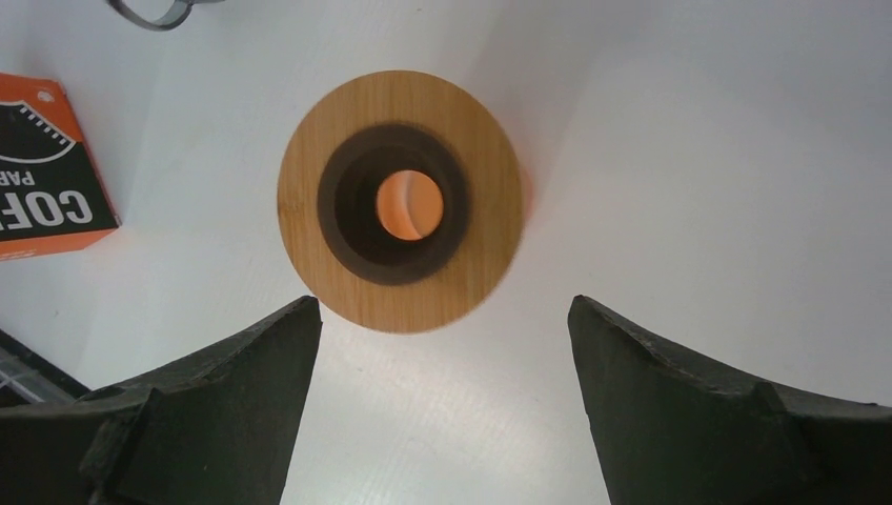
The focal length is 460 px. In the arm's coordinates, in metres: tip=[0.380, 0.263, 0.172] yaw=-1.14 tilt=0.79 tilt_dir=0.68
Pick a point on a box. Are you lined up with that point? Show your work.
Box: at (57, 215)
Going straight down, the gripper lands at: (458, 291)
Offset right in the picture ≈ -0.335 m
Offset up in the picture ≈ 0.020 m
Picture right, in the arm's axes = (cos(yaw), sin(yaw)) = (cos(-1.14), sin(-1.14)) = (0.418, -0.909)
Picture up, in the arm's axes = (-sin(yaw), cos(yaw)) = (0.909, 0.418)
Move = offset right × picture right + offset up × picture up = -0.335 × (0.418, -0.909) + 0.020 × (0.909, 0.418) = (-0.122, 0.313) m
New position = tip + move = (0.380, 0.263) + (-0.122, 0.313) = (0.258, 0.576) m
Length of the move = √((-0.122)² + 0.313²) = 0.336 m
Lined up (within 0.02 m)? 0.336 ≥ 0.02, so no
